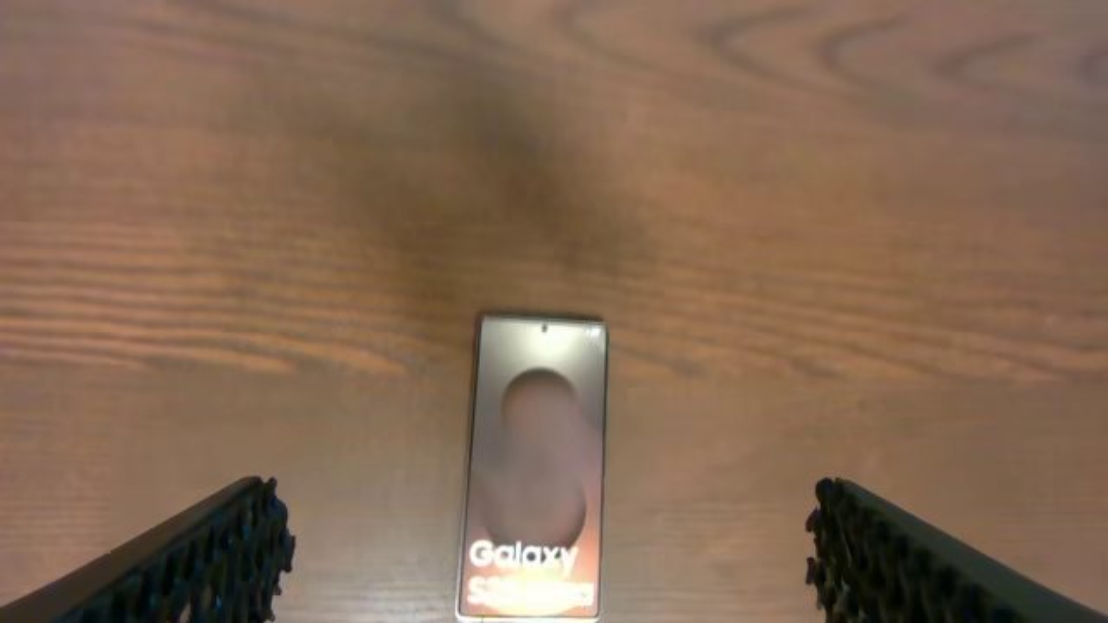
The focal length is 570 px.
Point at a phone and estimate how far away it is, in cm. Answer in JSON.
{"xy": [528, 565], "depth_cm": 30.4}
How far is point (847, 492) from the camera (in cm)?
9.1
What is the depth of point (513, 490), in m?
0.312
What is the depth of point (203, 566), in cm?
7.7
